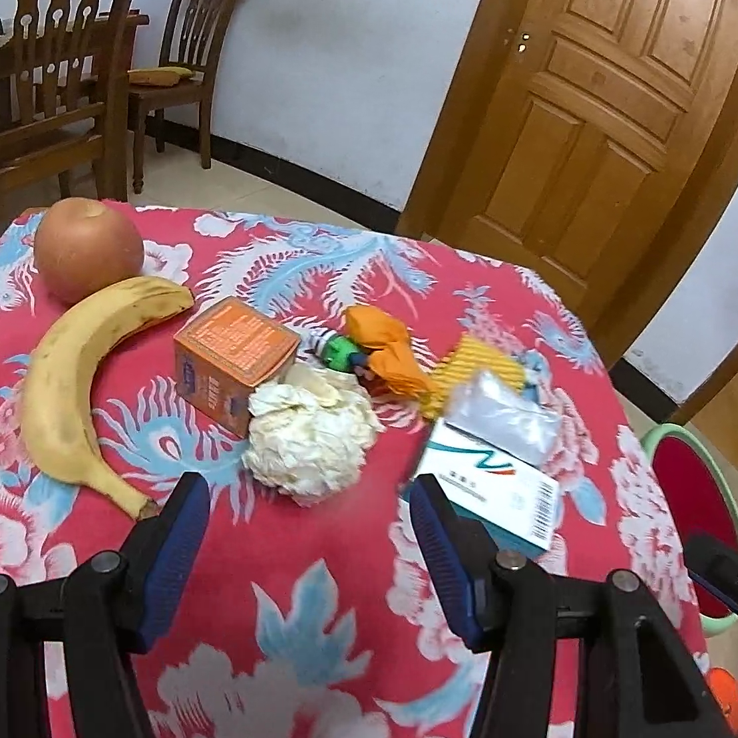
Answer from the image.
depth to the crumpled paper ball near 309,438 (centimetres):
16.6
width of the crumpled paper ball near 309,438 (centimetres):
5.5
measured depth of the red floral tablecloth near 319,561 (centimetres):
17.6
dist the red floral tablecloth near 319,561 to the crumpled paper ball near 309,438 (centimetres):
6.1
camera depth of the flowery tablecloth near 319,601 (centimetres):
16.3
